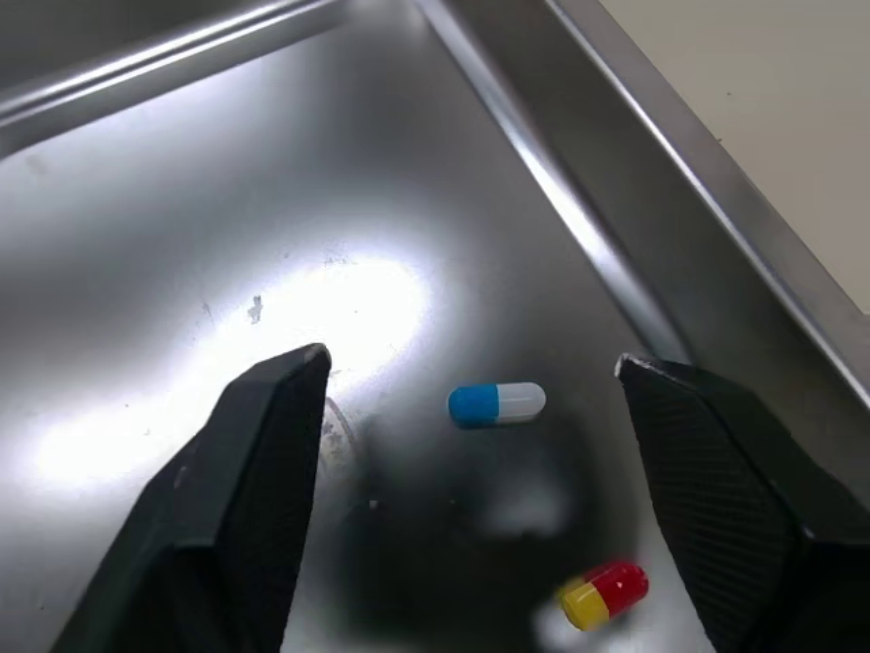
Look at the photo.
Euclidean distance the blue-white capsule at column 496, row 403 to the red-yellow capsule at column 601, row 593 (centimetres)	4
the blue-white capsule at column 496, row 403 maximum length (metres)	0.02
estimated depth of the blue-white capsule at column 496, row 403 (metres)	0.12
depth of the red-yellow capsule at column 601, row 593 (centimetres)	10
